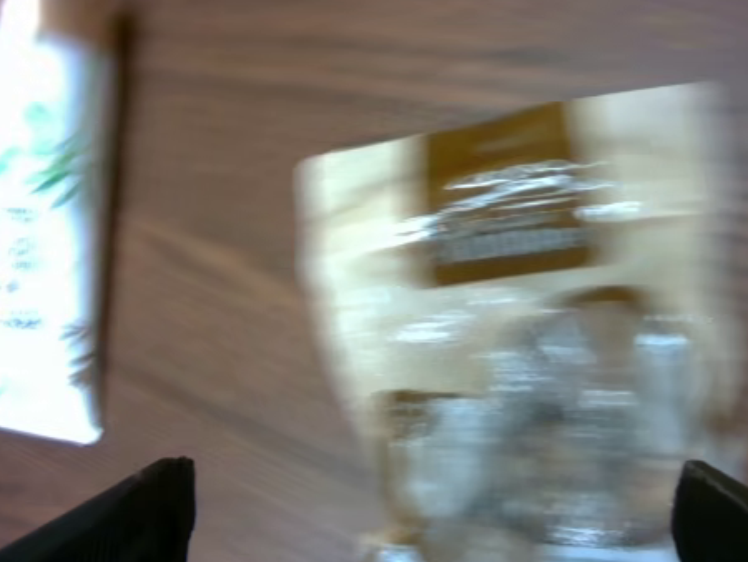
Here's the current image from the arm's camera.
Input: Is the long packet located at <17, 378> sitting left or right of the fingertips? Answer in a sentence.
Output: That's left.
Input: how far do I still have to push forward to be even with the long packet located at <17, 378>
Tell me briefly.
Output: 13.9 centimetres more.
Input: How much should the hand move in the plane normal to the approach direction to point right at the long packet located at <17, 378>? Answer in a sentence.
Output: Go 19.7 centimetres left and 7.0 centimetres down.
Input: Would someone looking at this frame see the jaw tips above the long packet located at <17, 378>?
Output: No.
